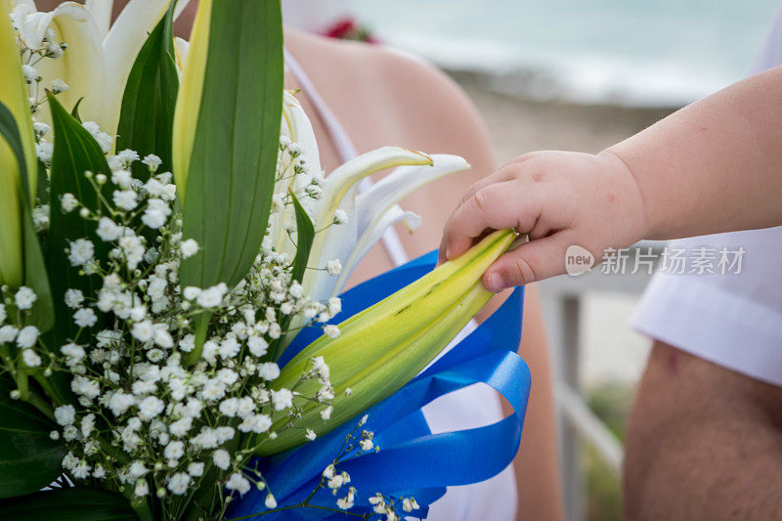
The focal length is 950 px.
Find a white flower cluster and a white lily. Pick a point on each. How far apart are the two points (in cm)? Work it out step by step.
White flower cluster: at (161, 344), depth ≈ 35.9 cm
White lily: at (352, 202), depth ≈ 44.9 cm
Gap in the image plane ≈ 9.1 cm
Depth gap = 44.9 - 35.9 = 9.0 cm
Total distance = sqrt(gap in the image plane^2 + depth gap^2) = sqrt(9.1^2 + 9.0^2) = 12.8 cm
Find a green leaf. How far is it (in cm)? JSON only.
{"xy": [69, 224], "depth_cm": 38.4}
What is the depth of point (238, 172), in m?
0.375
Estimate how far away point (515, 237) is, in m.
0.465
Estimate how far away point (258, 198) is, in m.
0.381
